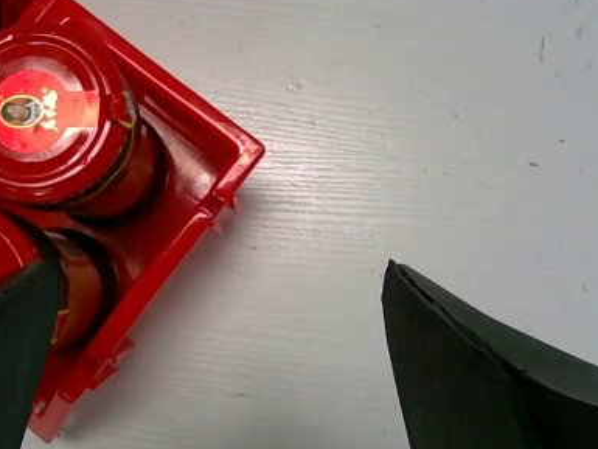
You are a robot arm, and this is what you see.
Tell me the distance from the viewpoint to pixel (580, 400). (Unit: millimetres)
approximately 73 millimeters

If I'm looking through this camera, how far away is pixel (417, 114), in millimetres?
approximately 358 millimeters

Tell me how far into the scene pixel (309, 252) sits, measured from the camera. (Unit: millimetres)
approximately 346 millimeters

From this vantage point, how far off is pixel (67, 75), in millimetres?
approximately 207 millimeters

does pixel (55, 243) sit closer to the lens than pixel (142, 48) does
yep

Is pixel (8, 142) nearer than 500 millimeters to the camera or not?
yep

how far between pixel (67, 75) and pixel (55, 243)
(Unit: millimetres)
approximately 73 millimeters

